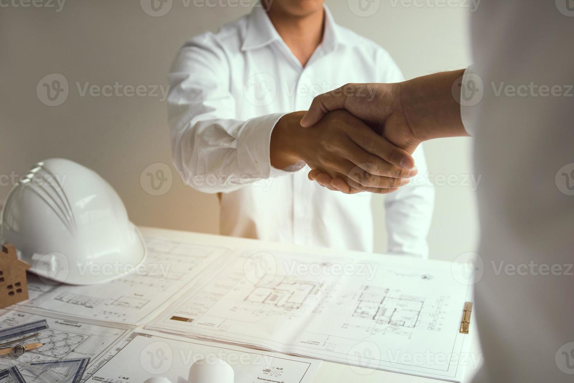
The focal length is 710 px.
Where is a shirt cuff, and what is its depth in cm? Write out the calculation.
Location: (471, 99)
Endpoints: (469, 134), (472, 66)
Size in pixels = √((472 − 469)² + (134 − 66)²) = 68 px
True size ≈ 6.9 cm
Distance = focal length × true size ÷ size in pixels = 710 × 6.9 ÷ 68 = 72.0 cm
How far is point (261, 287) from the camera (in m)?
0.995
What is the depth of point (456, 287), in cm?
97.9
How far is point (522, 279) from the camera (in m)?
0.621
